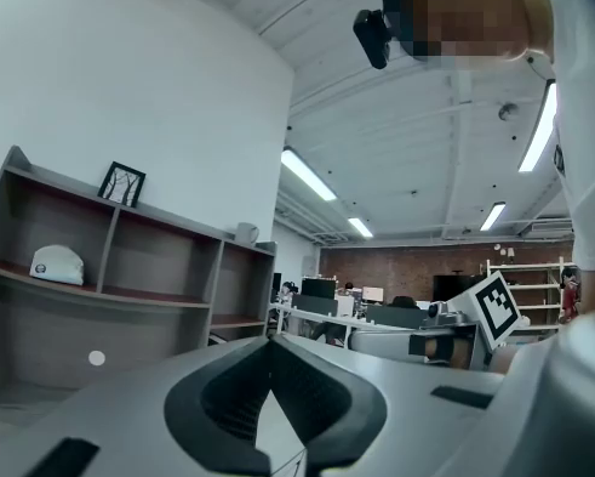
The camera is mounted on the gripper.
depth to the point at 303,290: 2.96 meters
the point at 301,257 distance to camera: 4.78 meters
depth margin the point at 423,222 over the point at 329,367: 3.97 meters
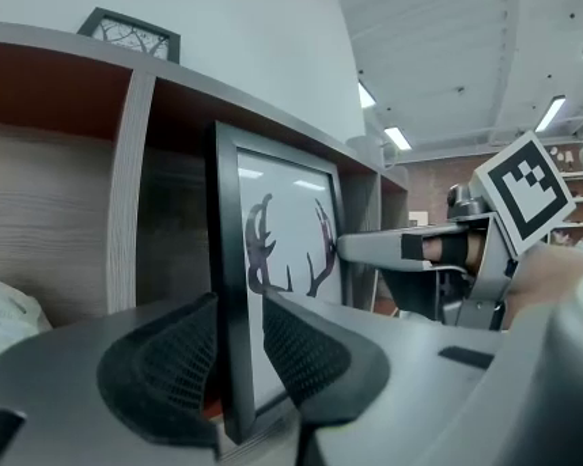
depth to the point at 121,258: 0.07 meters
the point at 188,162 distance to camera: 0.20 meters
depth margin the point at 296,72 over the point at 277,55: 0.05 meters
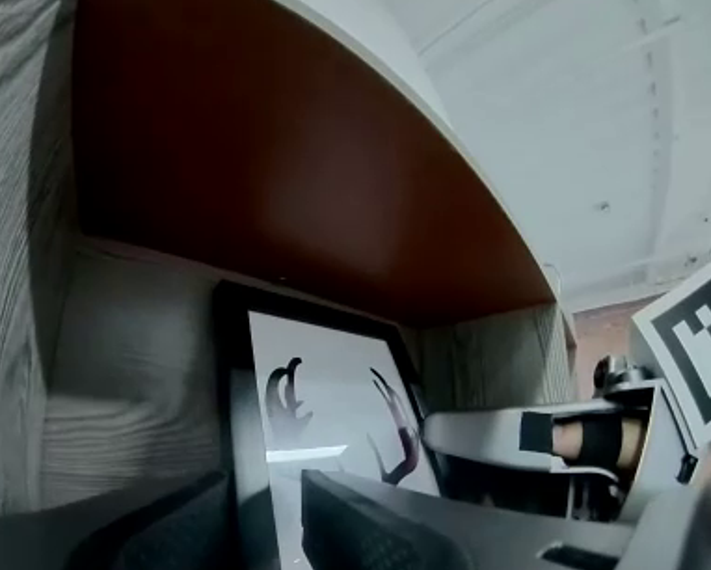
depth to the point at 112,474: 0.08 meters
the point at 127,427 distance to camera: 0.09 meters
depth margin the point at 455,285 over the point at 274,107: 0.13 meters
